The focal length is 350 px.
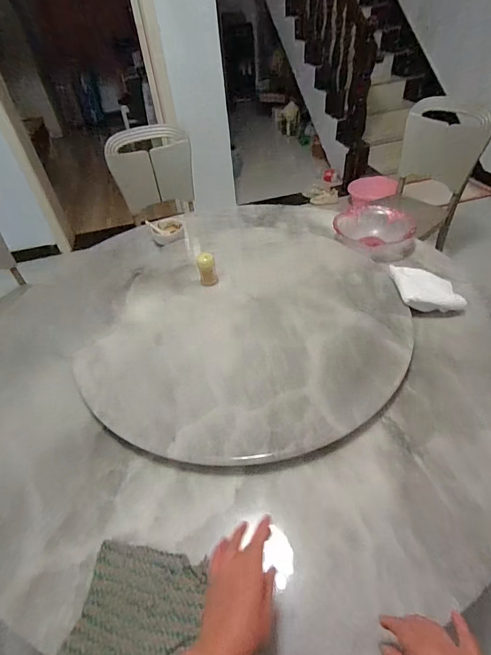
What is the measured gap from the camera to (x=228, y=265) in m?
0.946

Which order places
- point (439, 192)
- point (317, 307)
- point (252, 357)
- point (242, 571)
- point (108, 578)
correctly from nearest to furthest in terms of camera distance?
point (242, 571) → point (108, 578) → point (252, 357) → point (317, 307) → point (439, 192)

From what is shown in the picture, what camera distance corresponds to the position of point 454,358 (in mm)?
733

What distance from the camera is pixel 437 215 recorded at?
1.808 meters

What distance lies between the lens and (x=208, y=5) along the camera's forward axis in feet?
6.041

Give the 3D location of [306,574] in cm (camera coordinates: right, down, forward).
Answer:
(8.4, 34.3, 49.1)

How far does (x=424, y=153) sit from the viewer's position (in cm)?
179.1

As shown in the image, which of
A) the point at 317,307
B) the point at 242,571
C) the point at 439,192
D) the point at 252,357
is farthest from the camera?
the point at 439,192

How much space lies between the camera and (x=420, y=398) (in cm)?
67.3

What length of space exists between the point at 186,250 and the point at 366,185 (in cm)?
185.9

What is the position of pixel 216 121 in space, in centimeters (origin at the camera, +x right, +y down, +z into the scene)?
(-17.7, -127.6, 218.5)

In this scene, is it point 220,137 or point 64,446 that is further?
point 220,137

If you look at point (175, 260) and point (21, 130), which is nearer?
point (175, 260)

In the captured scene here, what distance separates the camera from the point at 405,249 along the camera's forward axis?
1011mm

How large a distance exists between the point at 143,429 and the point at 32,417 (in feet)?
1.076

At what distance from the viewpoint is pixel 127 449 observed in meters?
0.640

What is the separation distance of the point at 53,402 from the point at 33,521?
0.989 feet

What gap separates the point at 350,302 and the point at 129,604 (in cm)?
68.0

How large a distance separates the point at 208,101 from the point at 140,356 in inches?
77.43

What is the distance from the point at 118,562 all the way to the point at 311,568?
0.908 ft

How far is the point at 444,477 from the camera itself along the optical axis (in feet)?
1.847

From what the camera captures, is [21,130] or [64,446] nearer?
[64,446]

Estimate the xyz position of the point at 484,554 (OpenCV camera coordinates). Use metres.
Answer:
(0.331, 0.314, 0.490)
